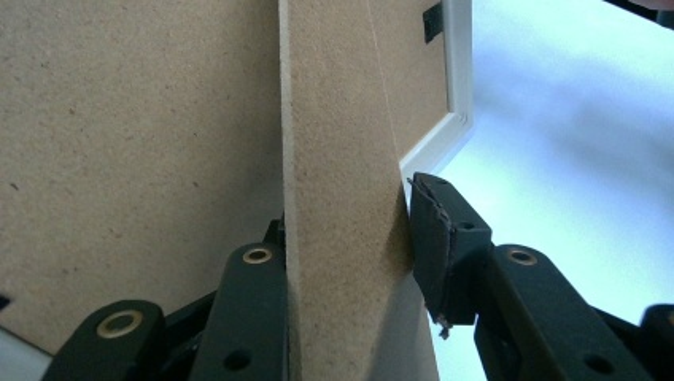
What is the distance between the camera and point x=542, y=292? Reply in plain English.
Roughly 6.0 centimeters.
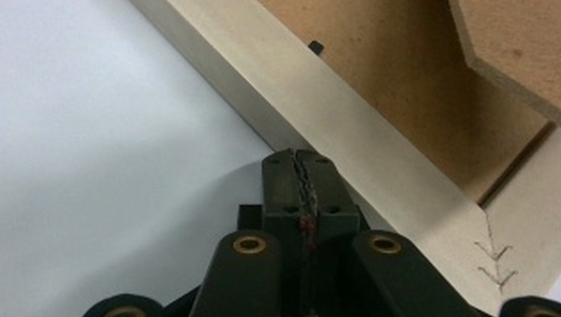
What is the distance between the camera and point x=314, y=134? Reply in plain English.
Roughly 12.4 centimeters.
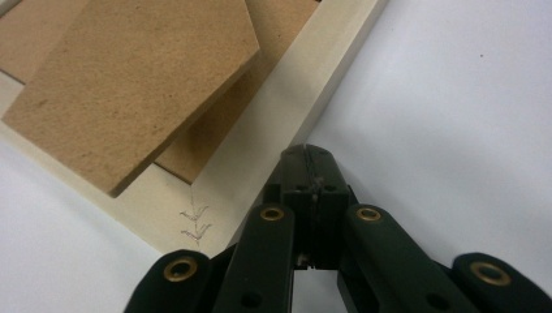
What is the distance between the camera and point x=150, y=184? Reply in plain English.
Roughly 15.3 centimeters.
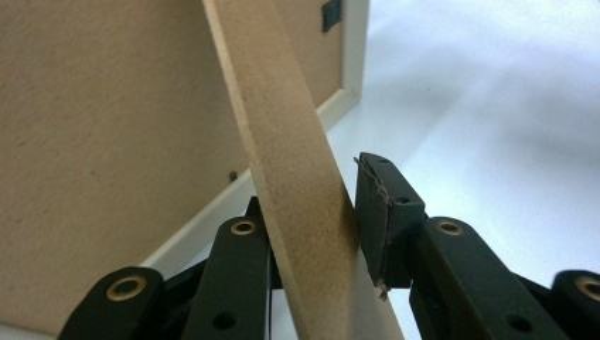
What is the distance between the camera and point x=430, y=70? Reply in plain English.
Roughly 26.3 centimeters.
